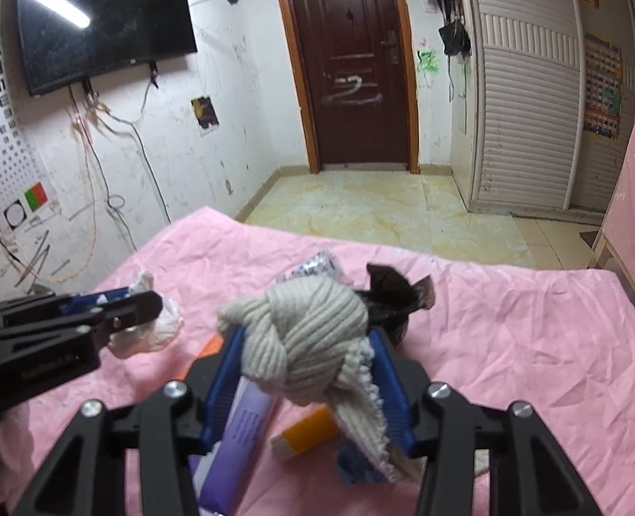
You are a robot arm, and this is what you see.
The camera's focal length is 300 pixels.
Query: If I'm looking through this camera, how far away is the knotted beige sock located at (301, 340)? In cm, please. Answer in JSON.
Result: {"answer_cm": 10.8}
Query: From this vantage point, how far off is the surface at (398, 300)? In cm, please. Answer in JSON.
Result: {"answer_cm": 16.8}
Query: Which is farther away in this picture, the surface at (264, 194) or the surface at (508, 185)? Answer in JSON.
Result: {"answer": "surface at (264, 194)"}
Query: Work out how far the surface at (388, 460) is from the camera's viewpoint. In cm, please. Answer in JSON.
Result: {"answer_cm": 8.9}
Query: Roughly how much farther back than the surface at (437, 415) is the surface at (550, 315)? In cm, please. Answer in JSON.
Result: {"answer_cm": 11.0}
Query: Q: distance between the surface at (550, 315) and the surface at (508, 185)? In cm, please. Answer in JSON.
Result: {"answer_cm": 172.2}
